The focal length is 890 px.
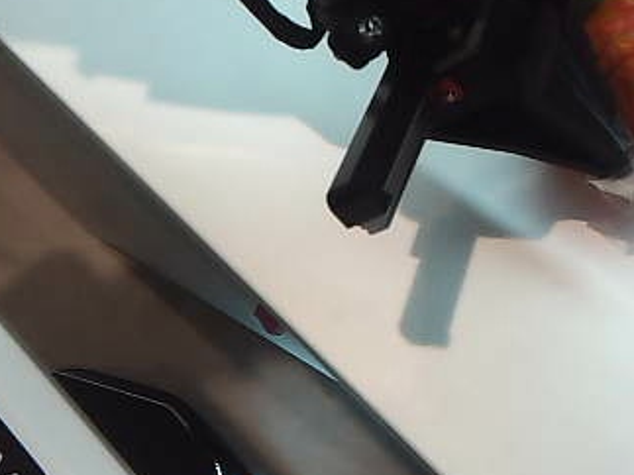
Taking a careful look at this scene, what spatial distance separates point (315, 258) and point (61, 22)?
0.155 metres

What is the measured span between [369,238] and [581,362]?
0.308 ft

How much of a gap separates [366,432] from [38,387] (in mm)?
791

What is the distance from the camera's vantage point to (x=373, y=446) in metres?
1.096

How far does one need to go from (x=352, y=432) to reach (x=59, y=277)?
1.440ft

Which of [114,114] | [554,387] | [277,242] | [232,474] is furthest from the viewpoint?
[232,474]

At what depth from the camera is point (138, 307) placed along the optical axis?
1190mm

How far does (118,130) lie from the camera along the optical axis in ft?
1.235

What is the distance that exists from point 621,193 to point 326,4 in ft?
0.438

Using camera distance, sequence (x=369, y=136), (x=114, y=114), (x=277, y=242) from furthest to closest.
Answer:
(x=114, y=114)
(x=277, y=242)
(x=369, y=136)

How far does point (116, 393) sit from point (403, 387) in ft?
2.505

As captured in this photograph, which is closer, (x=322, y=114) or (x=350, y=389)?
(x=350, y=389)

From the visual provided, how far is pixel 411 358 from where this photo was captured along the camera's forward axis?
0.333 meters

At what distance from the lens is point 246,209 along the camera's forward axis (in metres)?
0.360

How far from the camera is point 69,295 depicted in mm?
1205

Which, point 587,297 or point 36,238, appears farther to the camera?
point 36,238

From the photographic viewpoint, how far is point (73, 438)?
0.344 meters

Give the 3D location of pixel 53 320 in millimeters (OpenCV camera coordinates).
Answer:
(-339, 109, 1194)

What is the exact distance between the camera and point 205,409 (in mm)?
1134

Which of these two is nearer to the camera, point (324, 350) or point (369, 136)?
point (369, 136)

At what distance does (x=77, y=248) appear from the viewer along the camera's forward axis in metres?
1.225

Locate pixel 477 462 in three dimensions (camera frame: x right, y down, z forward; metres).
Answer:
(0.058, 0.081, 0.317)

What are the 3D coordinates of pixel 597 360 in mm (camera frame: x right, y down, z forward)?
(105, 46, 325)
